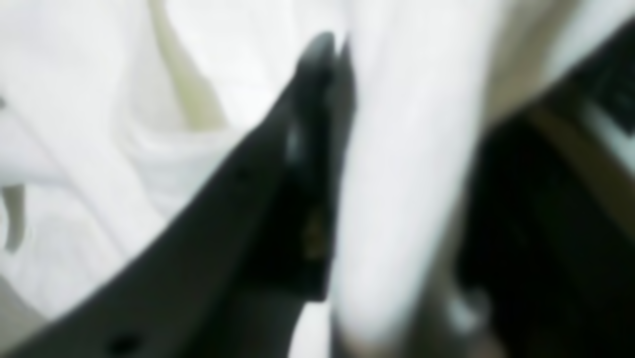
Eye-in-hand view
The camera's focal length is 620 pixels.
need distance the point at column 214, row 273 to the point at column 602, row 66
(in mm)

roughly 63mm

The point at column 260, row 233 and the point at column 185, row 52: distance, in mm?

Somewhere around 85mm.

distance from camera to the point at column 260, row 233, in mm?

Around 77mm.

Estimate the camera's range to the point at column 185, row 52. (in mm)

Approximately 150mm.

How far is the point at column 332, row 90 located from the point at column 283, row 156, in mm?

Just about 16mm.

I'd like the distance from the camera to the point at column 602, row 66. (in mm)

Close to 89mm.

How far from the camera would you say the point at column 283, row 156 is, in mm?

Roughly 88mm.

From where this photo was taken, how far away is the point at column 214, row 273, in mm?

About 70mm.

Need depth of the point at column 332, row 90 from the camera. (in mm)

Looks like 98mm.

